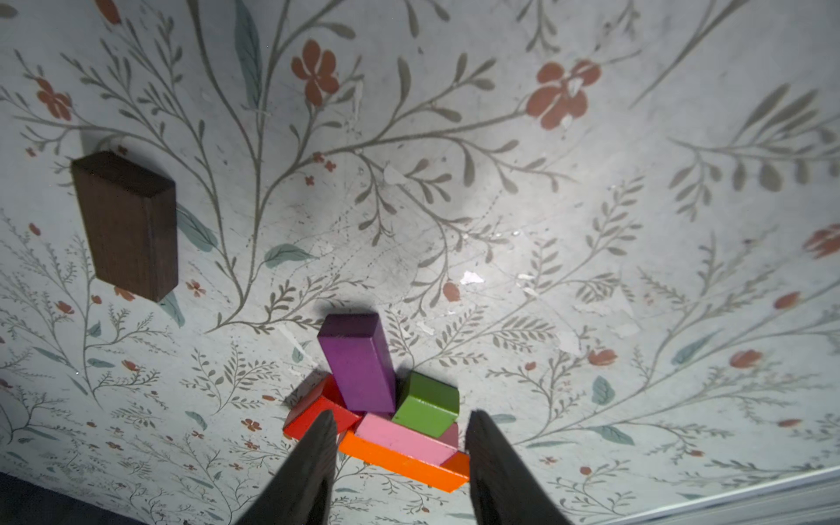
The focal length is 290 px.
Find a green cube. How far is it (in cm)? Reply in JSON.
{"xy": [427, 407], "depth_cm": 16.0}
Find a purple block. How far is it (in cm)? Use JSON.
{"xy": [356, 363], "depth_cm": 14.8}
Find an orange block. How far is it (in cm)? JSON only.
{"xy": [410, 464], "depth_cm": 20.1}
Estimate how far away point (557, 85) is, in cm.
8.7
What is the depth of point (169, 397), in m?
0.227
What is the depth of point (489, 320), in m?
0.139
